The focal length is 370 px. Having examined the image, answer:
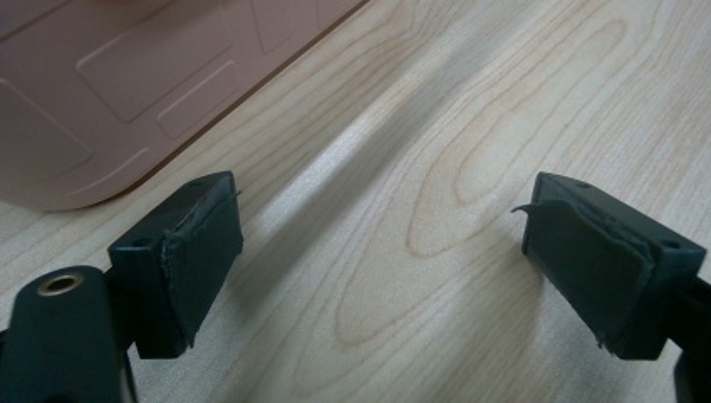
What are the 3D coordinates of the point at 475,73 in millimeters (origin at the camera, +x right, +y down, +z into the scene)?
(42, -46, 129)

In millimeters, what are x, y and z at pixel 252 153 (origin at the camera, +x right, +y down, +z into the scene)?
(-33, -15, 114)

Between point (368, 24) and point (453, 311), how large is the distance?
0.11 metres

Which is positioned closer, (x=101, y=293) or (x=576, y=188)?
(x=101, y=293)

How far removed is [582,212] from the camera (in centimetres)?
7.4

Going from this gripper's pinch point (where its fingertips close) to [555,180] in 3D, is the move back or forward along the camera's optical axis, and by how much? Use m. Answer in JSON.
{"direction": "back", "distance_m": 0.028}

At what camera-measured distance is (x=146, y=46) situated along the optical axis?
8.1 centimetres

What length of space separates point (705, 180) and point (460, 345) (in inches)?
3.72

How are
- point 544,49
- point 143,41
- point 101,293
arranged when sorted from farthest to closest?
point 544,49 > point 143,41 > point 101,293

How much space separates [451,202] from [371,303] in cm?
3.8

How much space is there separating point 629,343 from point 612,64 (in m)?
0.11

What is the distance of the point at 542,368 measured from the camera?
9.0 centimetres

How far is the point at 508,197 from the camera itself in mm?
109

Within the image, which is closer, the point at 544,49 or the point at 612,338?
the point at 612,338

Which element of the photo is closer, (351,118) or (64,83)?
(64,83)

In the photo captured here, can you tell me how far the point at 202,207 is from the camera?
7.7cm

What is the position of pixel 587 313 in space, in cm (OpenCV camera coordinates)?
(4.7, 2.3, 7.4)

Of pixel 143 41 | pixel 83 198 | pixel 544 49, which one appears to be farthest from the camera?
pixel 544 49

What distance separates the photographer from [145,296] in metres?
0.06

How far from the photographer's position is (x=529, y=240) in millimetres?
99

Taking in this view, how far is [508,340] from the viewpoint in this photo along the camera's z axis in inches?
3.64

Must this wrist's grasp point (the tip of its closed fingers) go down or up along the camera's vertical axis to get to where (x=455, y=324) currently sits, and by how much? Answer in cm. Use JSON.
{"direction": "down", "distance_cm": 3.0}

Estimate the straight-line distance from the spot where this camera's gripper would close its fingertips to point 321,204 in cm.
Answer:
2.0

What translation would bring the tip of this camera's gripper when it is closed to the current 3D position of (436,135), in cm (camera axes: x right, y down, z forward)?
(1.6, -2.3, 0.6)

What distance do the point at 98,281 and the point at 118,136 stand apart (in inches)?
1.79

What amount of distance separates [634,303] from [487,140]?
66 millimetres

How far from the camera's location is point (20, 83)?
0.07m
